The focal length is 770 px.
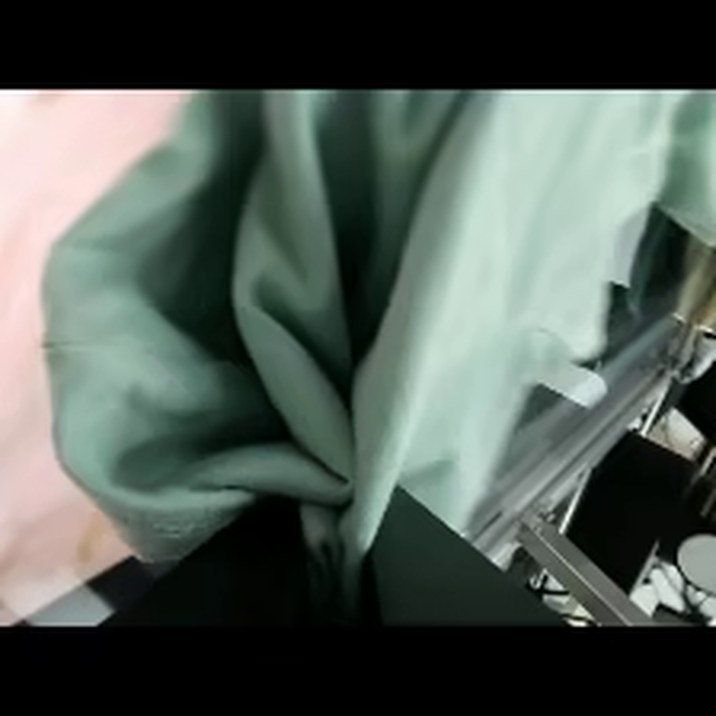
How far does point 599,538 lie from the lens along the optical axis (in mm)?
670

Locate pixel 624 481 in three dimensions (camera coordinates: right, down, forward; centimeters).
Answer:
(25.1, 9.5, 66.0)

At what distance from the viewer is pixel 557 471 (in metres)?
0.606

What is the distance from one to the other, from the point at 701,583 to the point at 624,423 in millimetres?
149

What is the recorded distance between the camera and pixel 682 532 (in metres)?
0.632

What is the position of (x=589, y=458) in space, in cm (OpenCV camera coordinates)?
(21.2, 7.3, 63.5)

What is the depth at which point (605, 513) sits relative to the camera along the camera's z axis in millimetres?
667

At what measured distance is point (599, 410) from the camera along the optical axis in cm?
66.5

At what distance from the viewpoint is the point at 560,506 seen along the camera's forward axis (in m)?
0.624

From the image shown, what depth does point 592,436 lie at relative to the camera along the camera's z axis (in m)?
0.655

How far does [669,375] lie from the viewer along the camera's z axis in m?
0.812

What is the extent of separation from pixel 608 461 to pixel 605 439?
2.3 cm

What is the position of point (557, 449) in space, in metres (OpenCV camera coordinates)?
(0.176, 0.062, 0.604)

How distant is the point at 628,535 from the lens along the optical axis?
2.150 ft
